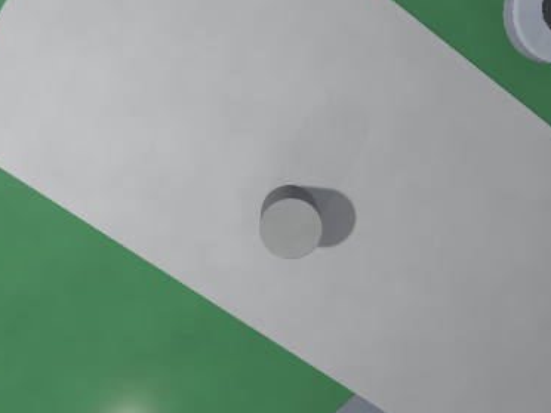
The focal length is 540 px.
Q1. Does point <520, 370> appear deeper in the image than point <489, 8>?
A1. yes

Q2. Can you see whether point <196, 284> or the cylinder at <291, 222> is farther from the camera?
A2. point <196, 284>

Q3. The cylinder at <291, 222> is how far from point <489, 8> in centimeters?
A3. 24.4 cm

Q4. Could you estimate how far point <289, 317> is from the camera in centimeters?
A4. 51.3 cm

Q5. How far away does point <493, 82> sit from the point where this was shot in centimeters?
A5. 45.8 cm

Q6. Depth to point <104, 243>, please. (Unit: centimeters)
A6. 49.7 cm

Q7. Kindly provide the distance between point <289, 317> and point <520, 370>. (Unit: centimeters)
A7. 23.7 cm

